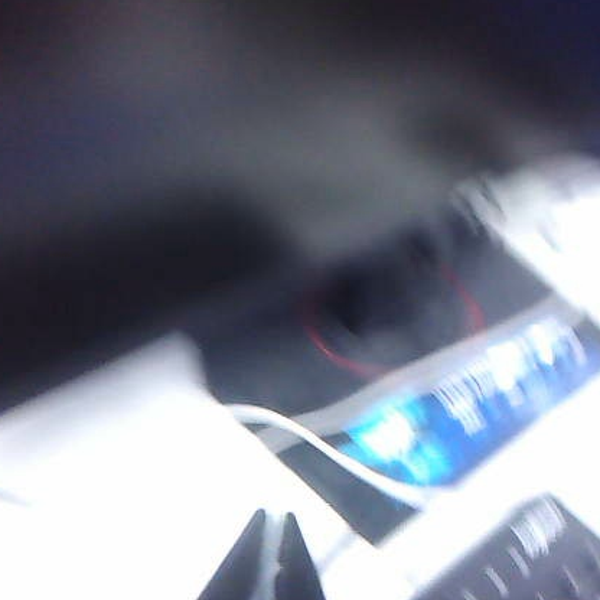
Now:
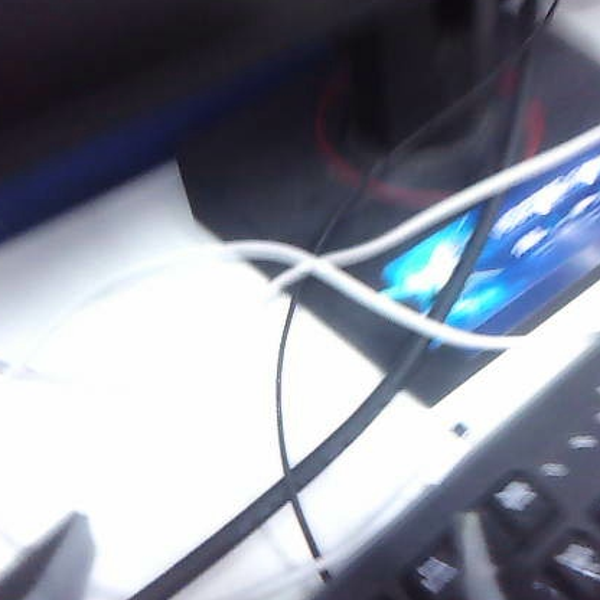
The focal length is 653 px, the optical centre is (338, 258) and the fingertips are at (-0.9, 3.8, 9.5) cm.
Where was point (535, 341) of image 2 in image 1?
[460, 492]
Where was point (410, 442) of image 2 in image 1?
[369, 579]
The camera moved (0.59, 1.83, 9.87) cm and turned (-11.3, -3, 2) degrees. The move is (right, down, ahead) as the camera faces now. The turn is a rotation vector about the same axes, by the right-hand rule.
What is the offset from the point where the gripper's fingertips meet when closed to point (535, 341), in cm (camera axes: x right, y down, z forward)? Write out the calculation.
In image 1: (460, 492)
Lens distortion: small
Corrected for the turn = (460, 492) rotated by (11.3, 3, -2) degrees = (495, 352)
Disparity in x = 495 - 535 = -40 px
Pixels from centre = 495 - 338 = 157 px
Depth = (focal length * move right - pixels from centre * move ahead) / disparity = (653 * 0.59 - 157 * 9.87) / (-40) = (385.27 - 1549.59) / (-40) = -1164.32 / (-40) = 29.1 cm
Right of the camera = (x - centre x) * depth / focal length = (535 - 338) * 29.1 / 653 = 8.8 cm
Down from the camera = (y - centre y) * depth / focal length = (341 - 258) * 29.1 / 653 = 3.7 cm
From the fingertips = (right, down, depth) - fingertips = (8.8, 3.7, 29.1) - (-0.9, 3.8, 9.5) = (9.7, -0.1, 19.6) cm
Between the fingers? no
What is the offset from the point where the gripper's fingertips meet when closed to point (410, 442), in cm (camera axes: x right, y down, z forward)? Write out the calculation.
In image 1: (369, 579)
Lens distortion: small, but the point shifts too little to triangulate reliably
Depth ≈ 25.7 cm
Right of the camera = (x - centre x) * depth / focal length = (410 - 338) * 25.7 / 653 = 2.8 cm
Down from the camera = (y - centre y) * depth / focal length = (442 - 258) * 25.7 / 653 = 7.2 cm
From the fingertips = (right, down, depth) - fingertips = (2.8, 7.2, 25.7) - (-0.9, 3.8, 9.5) = (3.7, 3.4, 16.2) cm
Between the fingers? no
